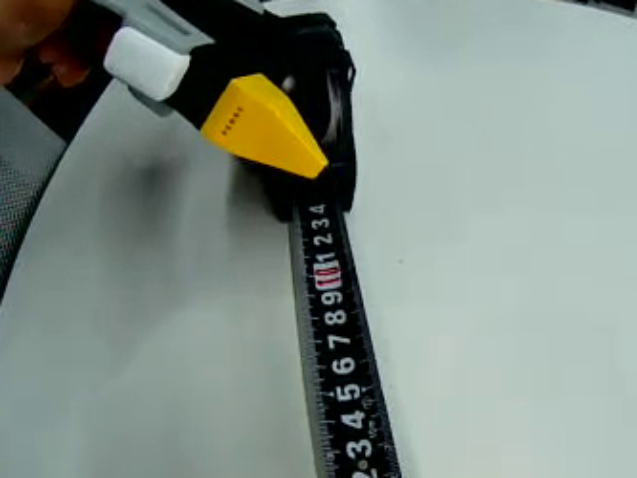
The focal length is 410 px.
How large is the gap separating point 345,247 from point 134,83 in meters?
0.108

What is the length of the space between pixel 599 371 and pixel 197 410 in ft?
0.537

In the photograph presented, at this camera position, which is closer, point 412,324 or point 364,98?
point 412,324

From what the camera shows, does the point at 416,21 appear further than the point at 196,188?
Yes

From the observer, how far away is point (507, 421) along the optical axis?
0.124 meters

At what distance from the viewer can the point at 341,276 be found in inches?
5.96

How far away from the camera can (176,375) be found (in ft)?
0.503

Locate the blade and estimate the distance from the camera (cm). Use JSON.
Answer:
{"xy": [345, 362], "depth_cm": 13.4}

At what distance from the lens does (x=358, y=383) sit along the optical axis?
0.129 metres

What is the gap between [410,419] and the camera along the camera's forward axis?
130 millimetres

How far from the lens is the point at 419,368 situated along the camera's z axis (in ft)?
0.469

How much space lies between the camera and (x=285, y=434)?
13.2 centimetres

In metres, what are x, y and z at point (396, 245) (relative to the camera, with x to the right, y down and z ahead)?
(0.036, 0.003, 0.183)

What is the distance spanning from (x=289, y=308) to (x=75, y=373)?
10.9cm

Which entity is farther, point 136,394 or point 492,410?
point 136,394

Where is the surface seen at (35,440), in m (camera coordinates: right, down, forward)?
(-0.137, 0.084, 0.139)

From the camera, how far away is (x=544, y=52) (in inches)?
13.17

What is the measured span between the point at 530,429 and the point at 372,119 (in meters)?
0.203
